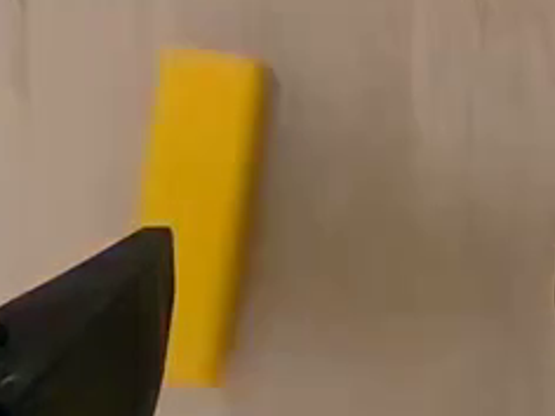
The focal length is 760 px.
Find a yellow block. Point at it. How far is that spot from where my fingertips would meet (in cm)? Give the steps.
Where the fingertips would meet: at (387, 274), depth ≈ 11.0 cm
Yellow block: at (205, 210), depth ≈ 17.5 cm
Ahead = object depth − fingertip depth = 17.5 − 11.0 = 6.5 cm
Right of the fingertips ≈ -3.6 cm
Down from the fingertips ≈ -0.3 cm
Straight-line distance = √(ahead² + right² + down²) = √(6.5² + (-3.6)² + (-0.3)²) = 7.4 cm
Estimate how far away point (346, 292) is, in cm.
18.8
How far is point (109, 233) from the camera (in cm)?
18.9
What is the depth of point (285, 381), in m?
0.187
